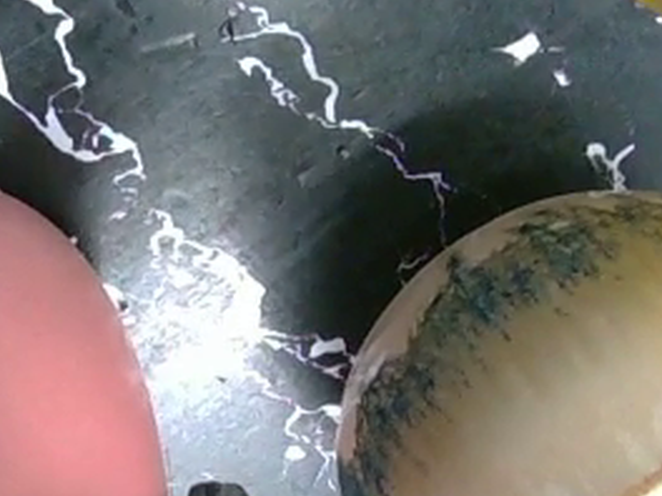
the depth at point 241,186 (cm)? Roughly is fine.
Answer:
Around 19 cm
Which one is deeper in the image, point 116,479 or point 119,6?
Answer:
Point 119,6
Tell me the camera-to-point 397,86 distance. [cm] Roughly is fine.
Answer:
Around 19 cm
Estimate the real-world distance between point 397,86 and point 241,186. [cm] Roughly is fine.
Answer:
Around 3 cm
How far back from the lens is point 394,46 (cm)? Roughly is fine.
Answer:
Around 19 cm
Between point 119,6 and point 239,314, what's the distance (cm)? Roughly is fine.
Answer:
Around 7 cm
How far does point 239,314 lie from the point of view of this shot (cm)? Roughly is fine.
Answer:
Around 21 cm
